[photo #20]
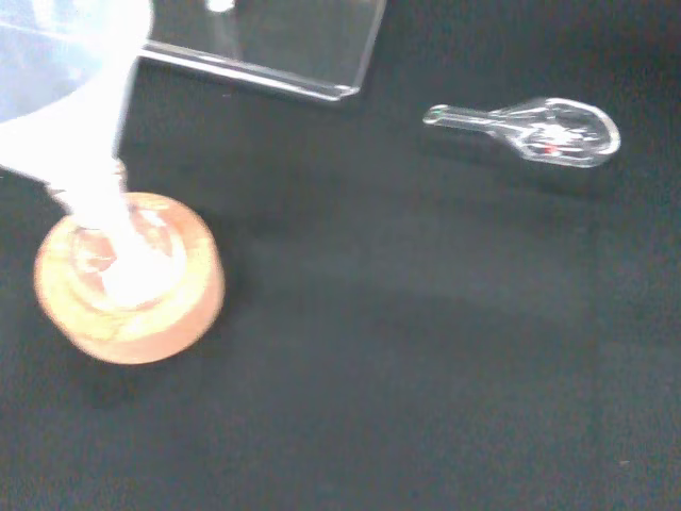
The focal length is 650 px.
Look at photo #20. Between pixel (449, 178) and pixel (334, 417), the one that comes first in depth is pixel (334, 417).
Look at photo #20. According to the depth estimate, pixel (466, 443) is 0.300 m from the camera.
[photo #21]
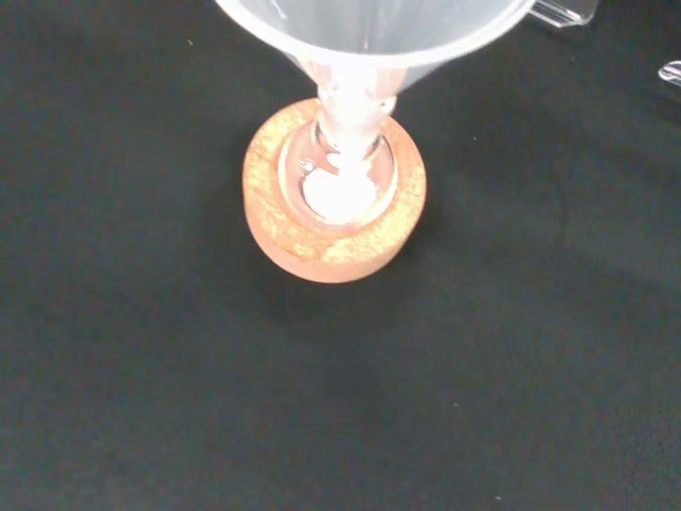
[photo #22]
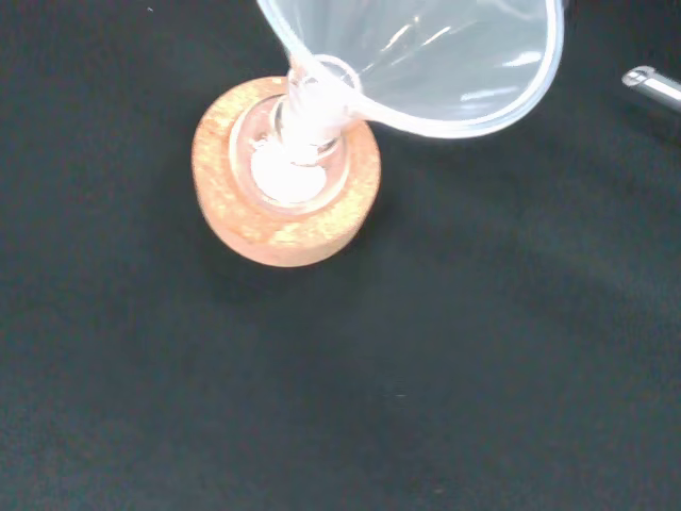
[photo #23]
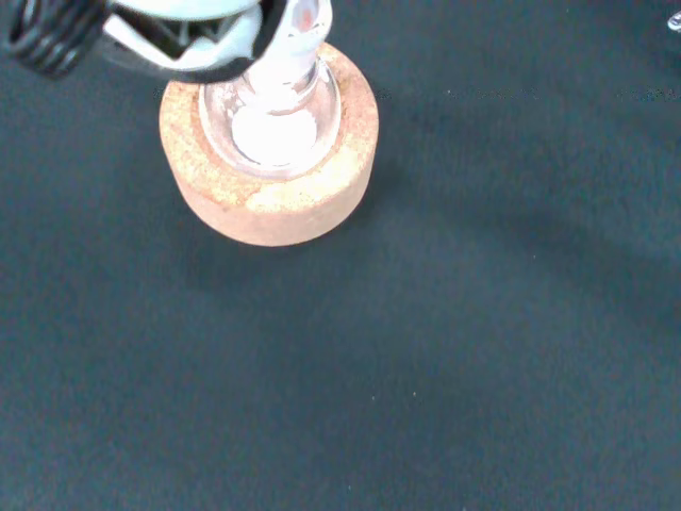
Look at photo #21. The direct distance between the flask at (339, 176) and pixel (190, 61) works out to 0.111 m.
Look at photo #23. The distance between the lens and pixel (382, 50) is 0.286 m.
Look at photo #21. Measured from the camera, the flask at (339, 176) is 0.265 m away.
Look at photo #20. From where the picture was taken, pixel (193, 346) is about 0.314 m away.
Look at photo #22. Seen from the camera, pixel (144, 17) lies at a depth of 0.313 m.
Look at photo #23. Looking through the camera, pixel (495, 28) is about 0.295 m away.
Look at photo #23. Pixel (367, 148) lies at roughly 0.235 m from the camera.
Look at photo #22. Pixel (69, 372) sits 0.268 m from the camera.
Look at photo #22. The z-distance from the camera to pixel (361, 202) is 0.277 m.
